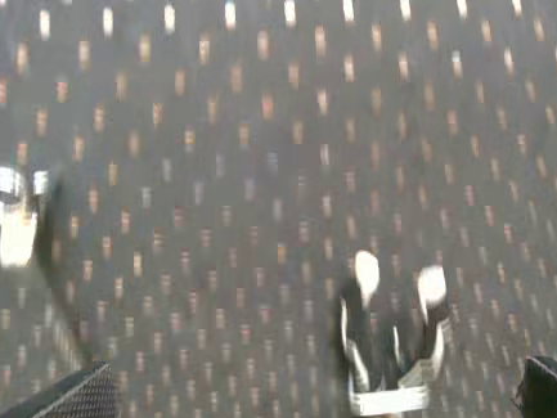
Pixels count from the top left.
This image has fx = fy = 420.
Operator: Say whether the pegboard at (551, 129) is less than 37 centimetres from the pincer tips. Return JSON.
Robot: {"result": true}
